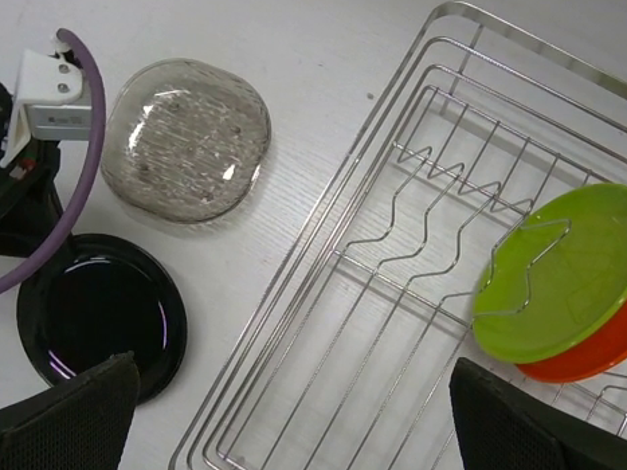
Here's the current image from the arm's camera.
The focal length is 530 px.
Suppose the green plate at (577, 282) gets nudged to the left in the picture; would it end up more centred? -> Yes
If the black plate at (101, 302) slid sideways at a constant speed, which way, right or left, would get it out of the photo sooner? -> Left
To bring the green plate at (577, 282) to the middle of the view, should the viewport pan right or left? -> Right
